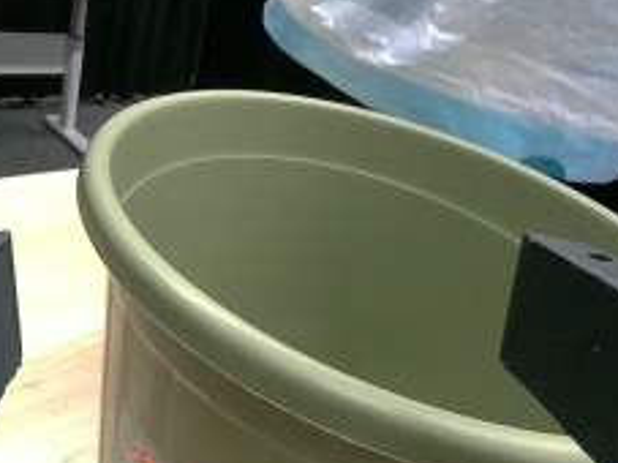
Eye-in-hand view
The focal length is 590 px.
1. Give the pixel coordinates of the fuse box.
not in view
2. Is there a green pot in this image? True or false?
true
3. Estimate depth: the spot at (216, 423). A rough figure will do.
14 cm
